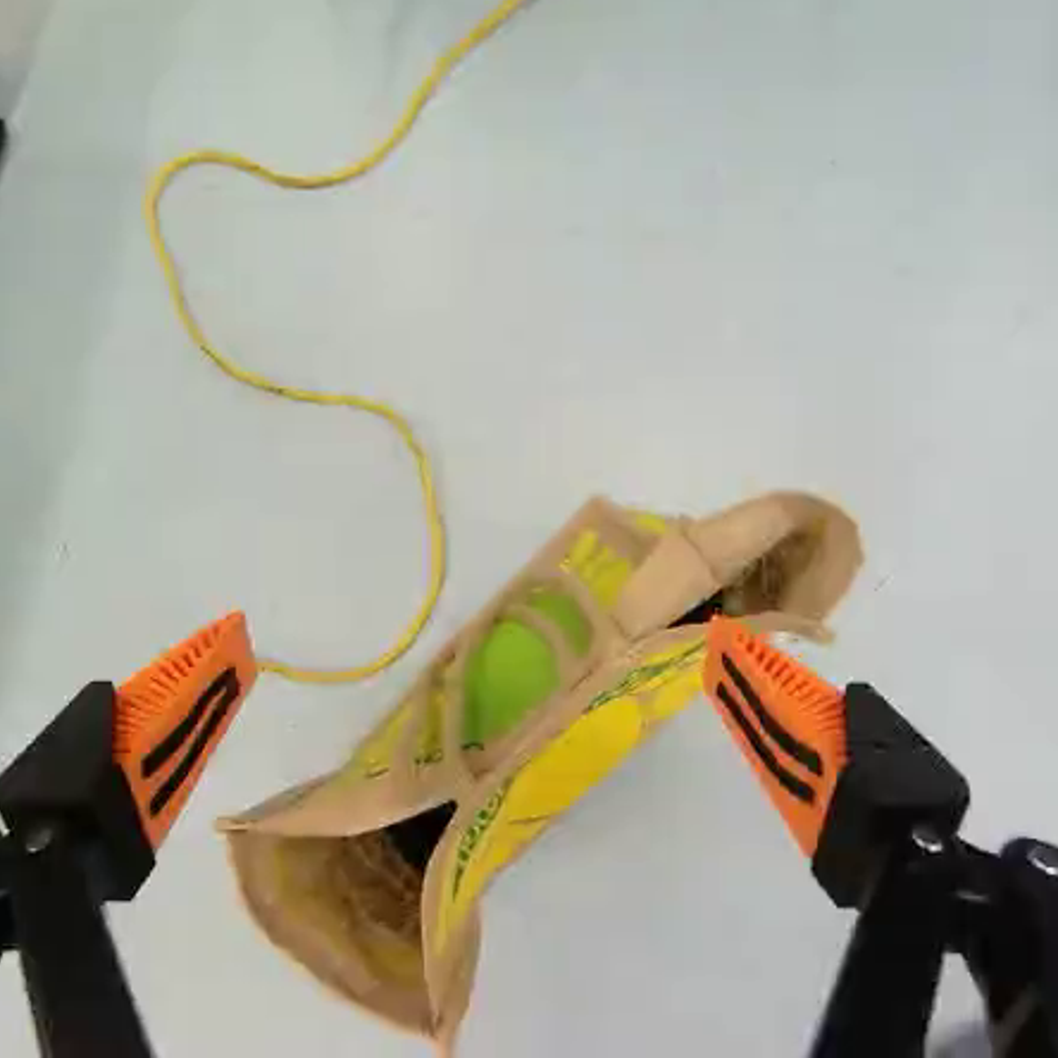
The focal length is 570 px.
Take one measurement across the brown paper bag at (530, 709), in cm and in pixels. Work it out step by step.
True span ≈ 38.0 cm
Edge pixels: (307, 967), (696, 519)
Apparent span = √((696 − 307)² + (967 − 519)²) = 593 px
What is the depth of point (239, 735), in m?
0.716
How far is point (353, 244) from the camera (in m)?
0.756
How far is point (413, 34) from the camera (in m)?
0.770
